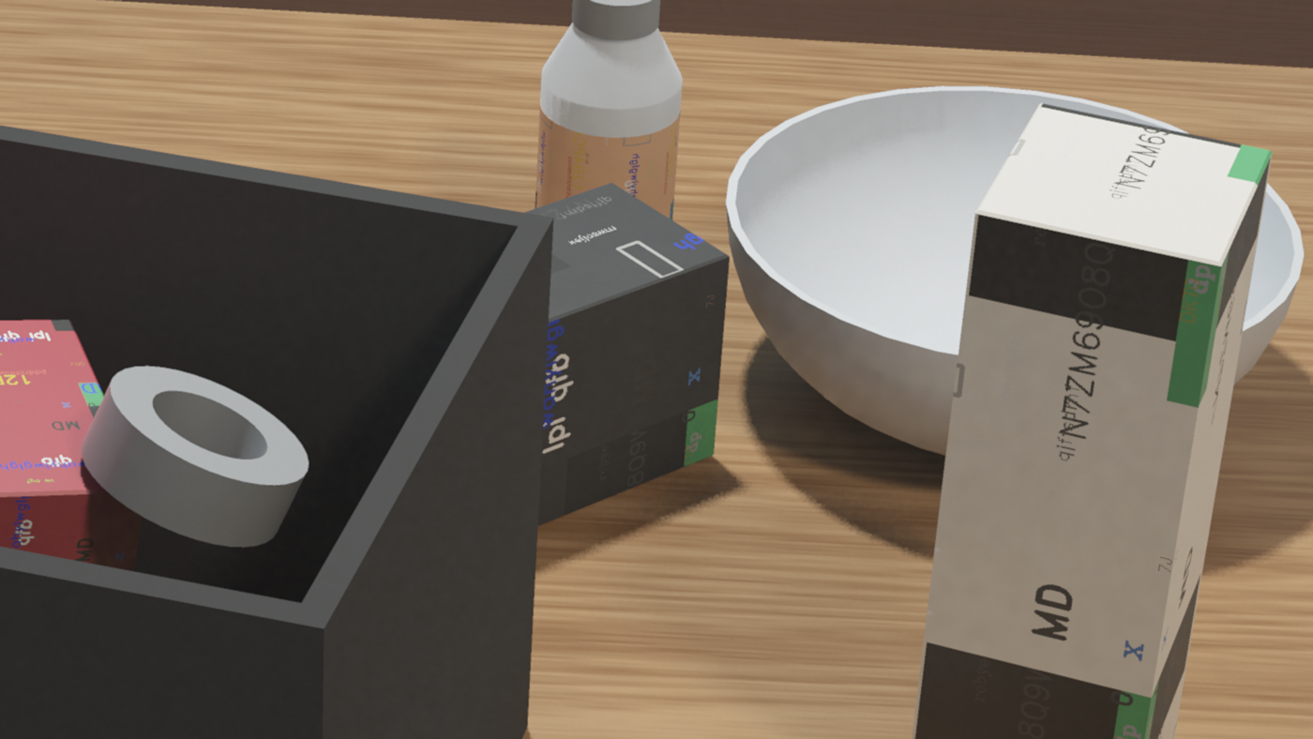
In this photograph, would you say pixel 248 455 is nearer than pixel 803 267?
Yes

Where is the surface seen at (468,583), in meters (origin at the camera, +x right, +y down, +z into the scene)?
(-0.049, 0.056, 0.932)

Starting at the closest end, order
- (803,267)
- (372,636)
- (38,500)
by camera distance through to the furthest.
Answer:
(372,636) → (38,500) → (803,267)

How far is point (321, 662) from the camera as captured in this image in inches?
31.34

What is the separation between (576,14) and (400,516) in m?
0.409

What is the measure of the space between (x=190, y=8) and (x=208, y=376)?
1.545 feet

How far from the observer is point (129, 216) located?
0.981 metres

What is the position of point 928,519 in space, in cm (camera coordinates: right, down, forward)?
(8.8, 4.8, 115.5)

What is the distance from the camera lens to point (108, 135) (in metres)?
1.347

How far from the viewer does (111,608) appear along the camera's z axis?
0.802 meters

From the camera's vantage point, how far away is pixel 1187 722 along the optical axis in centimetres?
106.8

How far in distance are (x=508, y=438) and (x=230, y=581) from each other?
127 millimetres

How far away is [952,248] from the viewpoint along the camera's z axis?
1273mm

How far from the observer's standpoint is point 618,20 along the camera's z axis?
1.213m

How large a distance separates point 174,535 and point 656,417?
0.609 feet

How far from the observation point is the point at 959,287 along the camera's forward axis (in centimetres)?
126.7

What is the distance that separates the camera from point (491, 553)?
955 mm

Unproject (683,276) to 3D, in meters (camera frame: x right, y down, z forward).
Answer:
(0.008, -0.029, 1.129)

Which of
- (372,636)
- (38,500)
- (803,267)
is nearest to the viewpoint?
(372,636)

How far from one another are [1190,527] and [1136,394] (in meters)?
0.060

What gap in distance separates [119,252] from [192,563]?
10.1 cm

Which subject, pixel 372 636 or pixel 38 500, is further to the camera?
pixel 38 500

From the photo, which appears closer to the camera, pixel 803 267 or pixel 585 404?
pixel 585 404
